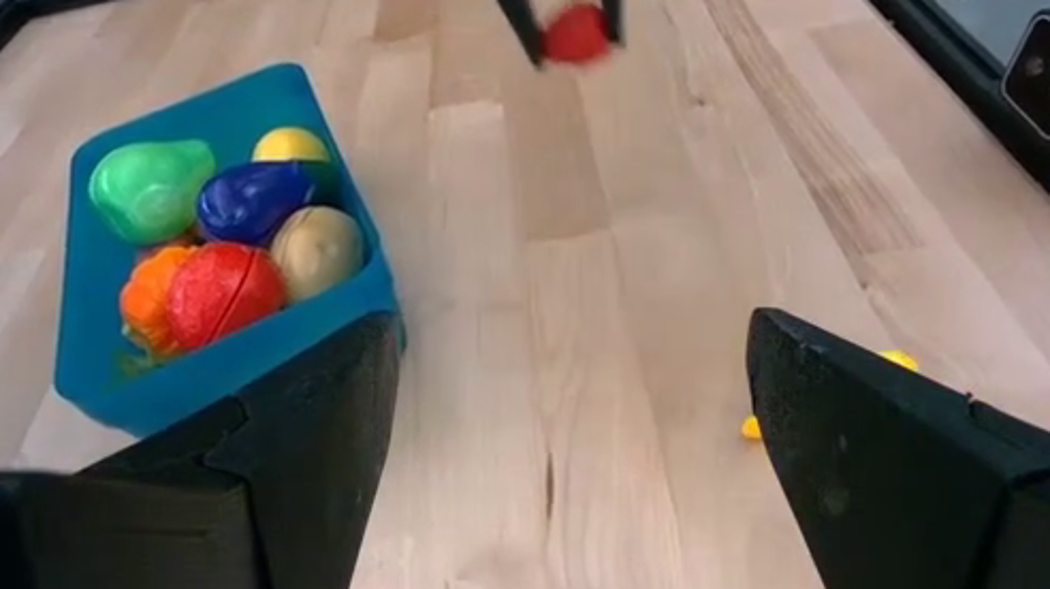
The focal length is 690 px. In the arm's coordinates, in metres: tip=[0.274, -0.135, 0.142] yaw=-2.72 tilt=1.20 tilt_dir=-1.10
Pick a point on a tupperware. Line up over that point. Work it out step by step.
Tupperware: at (235, 351)
Going straight down, the gripper lands: below the picture
Offset right in the picture ~ -0.117 m
Offset up in the picture ~ 0.085 m
Picture right, in the arm's axes = (cos(yaw), sin(yaw)) = (cos(-2.72), sin(-2.72)) = (-0.912, -0.409)
Picture up, in the arm's axes = (-sin(yaw), cos(yaw)) = (0.409, -0.912)
Move = offset right * picture right + offset up * picture up = -0.117 * (-0.912, -0.409) + 0.085 * (0.409, -0.912) = (0.141, -0.030) m
Target = tip + move = (0.274, -0.135) + (0.141, -0.030) = (0.415, -0.165) m
Distance to move = sqrt(0.141**2 + (-0.030)**2) = 0.144 m
Lined up to begin with (within 0.02 m)? 0.144 >= 0.02, so no
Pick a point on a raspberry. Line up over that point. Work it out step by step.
Raspberry: at (575, 35)
Going straight down, the gripper lands: below the picture
Offset right in the picture ~ 0.014 m
Offset up in the picture ~ 0.153 m
Picture right, in the arm's axes = (cos(yaw), sin(yaw)) = (cos(-2.72), sin(-2.72)) = (-0.912, -0.409)
Picture up, in the arm's axes = (-sin(yaw), cos(yaw)) = (0.409, -0.912)
Move = offset right * picture right + offset up * picture up = 0.014 * (-0.912, -0.409) + 0.153 * (0.409, -0.912) = (0.050, -0.145) m
Target = tip + move = (0.274, -0.135) + (0.050, -0.145) = (0.324, -0.280) m
Distance to move = sqrt(0.050**2 + (-0.145)**2) = 0.153 m
Lined up to begin with (within 0.02 m)? 0.153 >= 0.02, so no
